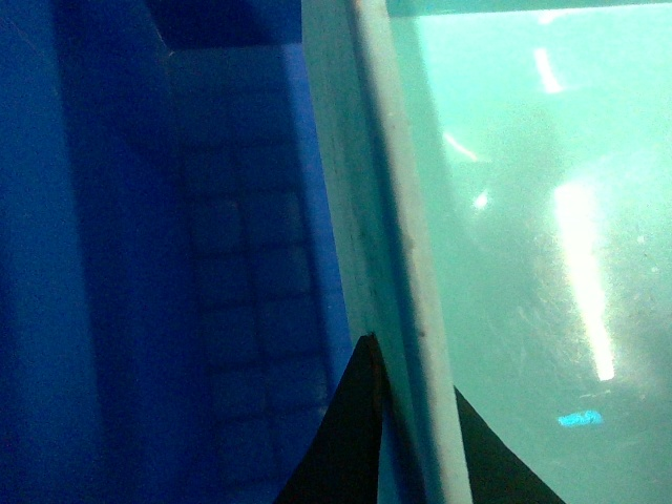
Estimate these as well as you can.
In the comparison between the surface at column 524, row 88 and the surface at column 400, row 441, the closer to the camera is the surface at column 400, row 441.
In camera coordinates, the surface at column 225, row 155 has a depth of 0.23 metres.
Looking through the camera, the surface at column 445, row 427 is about 0.06 metres away.
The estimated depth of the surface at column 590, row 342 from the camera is 0.16 metres.
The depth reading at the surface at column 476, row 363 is 0.15 metres.
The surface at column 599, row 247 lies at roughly 0.16 metres from the camera.
